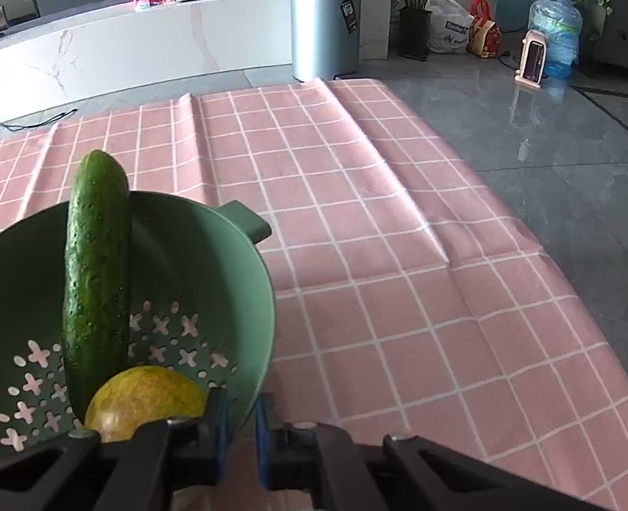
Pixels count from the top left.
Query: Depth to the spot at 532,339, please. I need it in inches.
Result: 11.1
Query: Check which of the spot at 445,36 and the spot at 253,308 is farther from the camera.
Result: spot at 445,36
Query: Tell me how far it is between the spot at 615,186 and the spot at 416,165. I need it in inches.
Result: 48.1
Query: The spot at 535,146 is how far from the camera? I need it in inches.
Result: 52.9
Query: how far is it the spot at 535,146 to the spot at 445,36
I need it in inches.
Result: 32.2
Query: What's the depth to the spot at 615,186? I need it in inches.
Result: 48.3
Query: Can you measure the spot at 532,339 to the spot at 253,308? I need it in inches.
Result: 8.0
